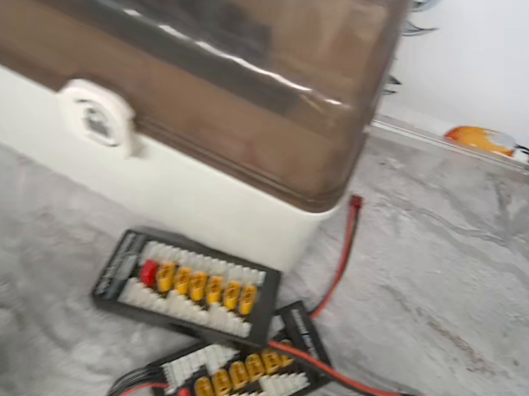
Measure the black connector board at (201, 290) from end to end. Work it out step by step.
Real span ≈ 13.9 cm
Edge pixels: (106, 263), (272, 311)
Apparent span = sqrt((272 - 106)^2 + (311 - 263)^2) = 173 px
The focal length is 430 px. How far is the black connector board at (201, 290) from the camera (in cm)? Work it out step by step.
Depth = focal length * real span / apparent span = 430 * 13.9 / 173 = 34.5 cm
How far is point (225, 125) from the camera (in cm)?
25.8
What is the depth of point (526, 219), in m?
0.49
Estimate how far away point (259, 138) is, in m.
0.26
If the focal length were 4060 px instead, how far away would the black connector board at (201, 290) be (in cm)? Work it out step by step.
Depth = focal length * real span / apparent span = 4060 * 13.9 / 173 = 326.2 cm
